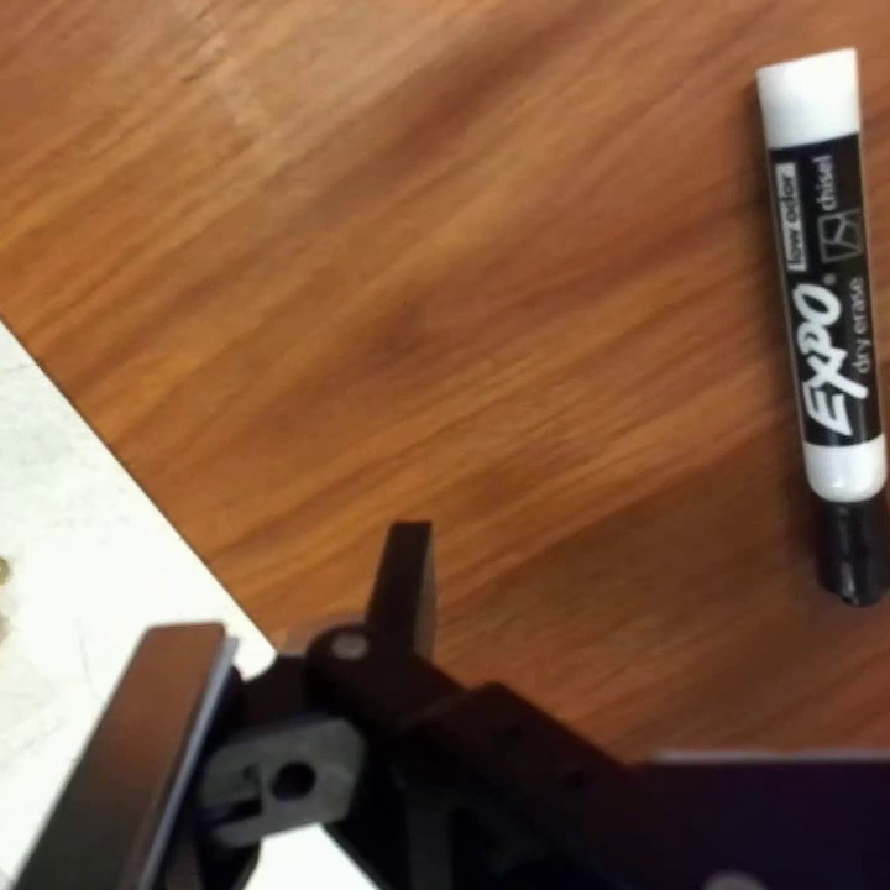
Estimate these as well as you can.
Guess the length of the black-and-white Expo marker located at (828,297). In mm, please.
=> ~123 mm.
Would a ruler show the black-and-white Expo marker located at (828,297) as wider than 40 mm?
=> No.
